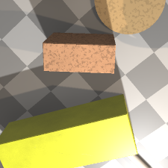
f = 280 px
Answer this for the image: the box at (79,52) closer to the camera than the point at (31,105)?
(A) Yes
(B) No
A

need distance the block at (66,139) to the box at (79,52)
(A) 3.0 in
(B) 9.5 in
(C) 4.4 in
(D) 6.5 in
C

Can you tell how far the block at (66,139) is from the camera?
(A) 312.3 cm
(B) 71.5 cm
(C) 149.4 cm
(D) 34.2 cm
D

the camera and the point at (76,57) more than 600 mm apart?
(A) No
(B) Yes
A

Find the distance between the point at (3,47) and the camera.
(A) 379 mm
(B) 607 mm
A

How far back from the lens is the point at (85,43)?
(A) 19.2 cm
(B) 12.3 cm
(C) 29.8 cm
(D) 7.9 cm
C

